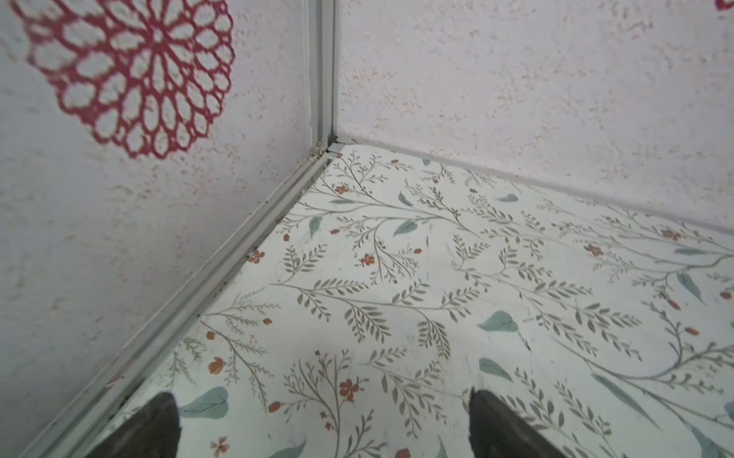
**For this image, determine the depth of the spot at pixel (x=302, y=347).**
Roughly 0.229 m.

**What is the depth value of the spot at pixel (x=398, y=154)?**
Maybe 0.435 m.

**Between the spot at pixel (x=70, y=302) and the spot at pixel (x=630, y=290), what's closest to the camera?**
The spot at pixel (x=70, y=302) is nearer the lens.

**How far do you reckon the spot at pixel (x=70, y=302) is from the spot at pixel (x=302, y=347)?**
It comes to 0.177 m.

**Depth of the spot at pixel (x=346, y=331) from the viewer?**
That's 0.242 m.

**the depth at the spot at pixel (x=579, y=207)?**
0.378 m from the camera.

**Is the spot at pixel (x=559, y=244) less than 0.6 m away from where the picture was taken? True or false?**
True

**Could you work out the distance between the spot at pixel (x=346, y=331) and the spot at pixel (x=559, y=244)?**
I get 0.233 m.

